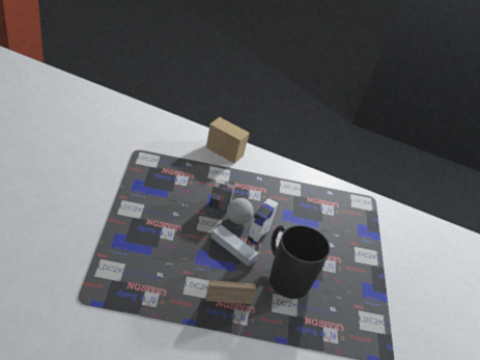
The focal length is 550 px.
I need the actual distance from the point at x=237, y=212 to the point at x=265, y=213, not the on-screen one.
6.2 cm.
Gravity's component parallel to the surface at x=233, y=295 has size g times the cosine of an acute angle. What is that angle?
0 degrees.
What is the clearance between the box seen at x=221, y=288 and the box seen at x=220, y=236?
7.2 cm.
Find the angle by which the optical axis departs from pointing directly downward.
50 degrees.
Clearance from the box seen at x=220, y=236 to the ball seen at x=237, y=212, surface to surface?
2.4 cm.
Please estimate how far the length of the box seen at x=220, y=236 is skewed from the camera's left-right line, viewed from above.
40 degrees.
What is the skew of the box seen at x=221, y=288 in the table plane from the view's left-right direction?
3 degrees.
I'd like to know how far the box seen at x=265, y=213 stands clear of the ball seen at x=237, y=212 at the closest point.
1.6 cm.
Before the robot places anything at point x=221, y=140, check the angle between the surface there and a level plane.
90 degrees.
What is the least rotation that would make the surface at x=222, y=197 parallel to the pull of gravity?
0 degrees.
